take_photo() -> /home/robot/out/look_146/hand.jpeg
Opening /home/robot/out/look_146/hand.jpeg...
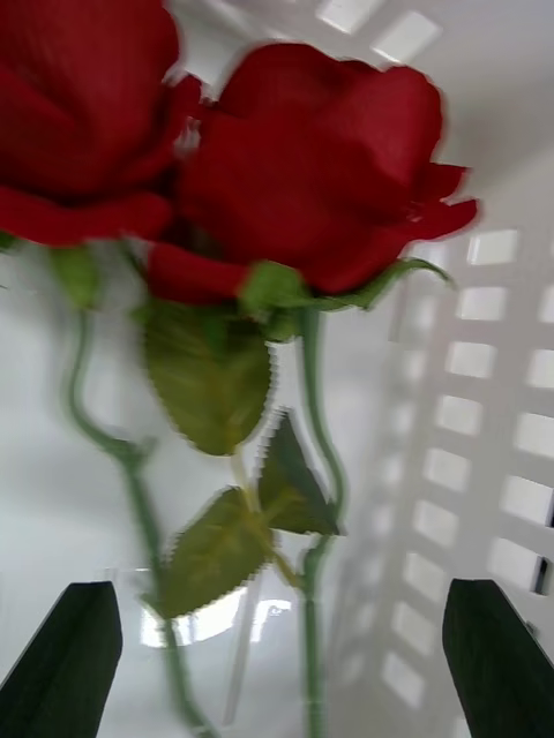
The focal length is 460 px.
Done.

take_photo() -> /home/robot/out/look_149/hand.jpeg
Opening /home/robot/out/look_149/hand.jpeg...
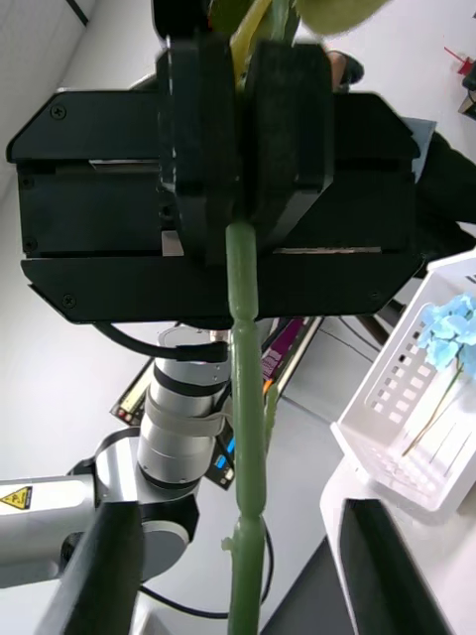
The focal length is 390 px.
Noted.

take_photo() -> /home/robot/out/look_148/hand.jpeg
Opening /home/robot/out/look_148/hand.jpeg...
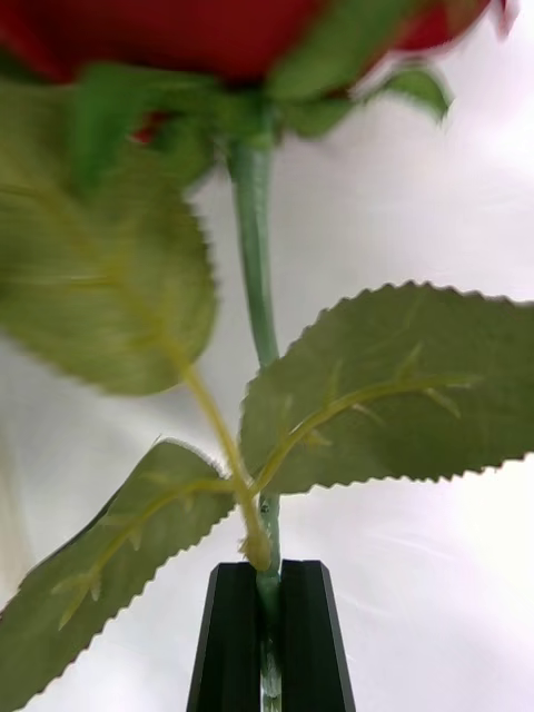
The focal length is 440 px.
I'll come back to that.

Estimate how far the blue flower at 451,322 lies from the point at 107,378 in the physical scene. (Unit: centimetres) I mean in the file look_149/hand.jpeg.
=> A string stretched from the point at 107,378 to the blue flower at 451,322 would measure 203.5 cm.
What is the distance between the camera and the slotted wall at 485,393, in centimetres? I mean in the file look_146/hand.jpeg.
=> The camera is separated from the slotted wall at 485,393 by 19.4 cm.
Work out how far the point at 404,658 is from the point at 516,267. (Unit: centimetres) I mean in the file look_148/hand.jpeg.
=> distance from the point at 404,658 to the point at 516,267 is roughly 12.6 cm
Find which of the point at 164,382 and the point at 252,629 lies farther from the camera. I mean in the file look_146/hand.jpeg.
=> Of the point at 164,382 and the point at 252,629, the more remote from the camera is the point at 252,629.
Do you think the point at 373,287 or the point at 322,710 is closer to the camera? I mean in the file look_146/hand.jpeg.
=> Between the point at 322,710 and the point at 373,287, the nearer to the camera turns out to be the point at 373,287.
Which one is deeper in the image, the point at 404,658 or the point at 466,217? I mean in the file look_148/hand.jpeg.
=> Of the two, the point at 466,217 and the point at 404,658, the farther is the point at 404,658.
